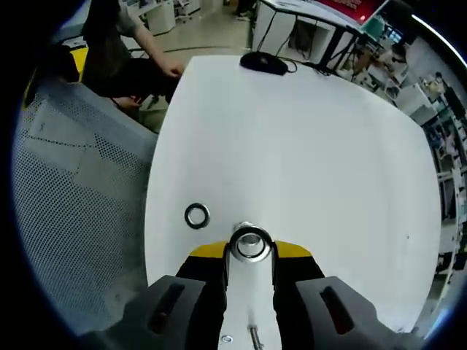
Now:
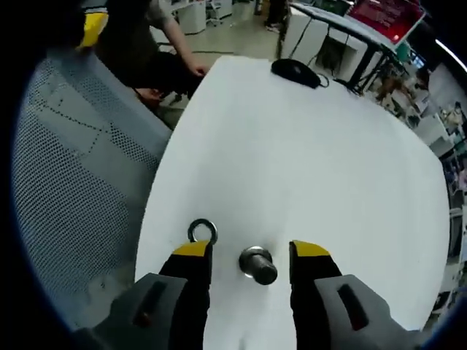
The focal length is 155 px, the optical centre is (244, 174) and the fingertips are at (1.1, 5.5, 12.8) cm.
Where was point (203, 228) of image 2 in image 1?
[197, 212]
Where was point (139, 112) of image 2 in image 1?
[122, 122]
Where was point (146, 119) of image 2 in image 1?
[130, 127]
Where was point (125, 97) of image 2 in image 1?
[109, 112]
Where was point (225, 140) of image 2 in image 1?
[205, 135]
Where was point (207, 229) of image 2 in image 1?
[201, 211]
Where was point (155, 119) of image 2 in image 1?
[139, 126]
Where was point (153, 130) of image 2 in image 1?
[138, 136]
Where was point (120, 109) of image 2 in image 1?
[103, 122]
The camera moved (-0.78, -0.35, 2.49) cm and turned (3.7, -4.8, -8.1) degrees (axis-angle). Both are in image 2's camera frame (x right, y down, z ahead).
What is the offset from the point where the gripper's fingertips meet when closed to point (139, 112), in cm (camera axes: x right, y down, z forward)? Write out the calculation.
Match in image 1: (122, 122)
Lens distortion: too large to triangulate
Depth ≈ 16.0 cm
Right of the camera ≈ -14.3 cm
Down from the camera ≈ -8.4 cm
Offset = (right, down, depth) - fingertips = (-14.3, -8.4, 16.0) - (1.1, 5.5, 12.8) = (-15.4, -13.9, 3.2) cm
Would closing now pinch that exact spot? no
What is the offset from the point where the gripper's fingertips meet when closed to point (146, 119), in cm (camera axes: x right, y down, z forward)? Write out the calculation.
Match in image 1: (130, 127)
Lens distortion: too large to triangulate
Depth ≈ 17.5 cm
Right of the camera ≈ -13.9 cm
Down from the camera ≈ -7.8 cm
Offset = (right, down, depth) - fingertips = (-13.9, -7.8, 17.5) - (1.1, 5.5, 12.8) = (-15.0, -13.3, 4.7) cm
Would closing now pinch that exact spot? no
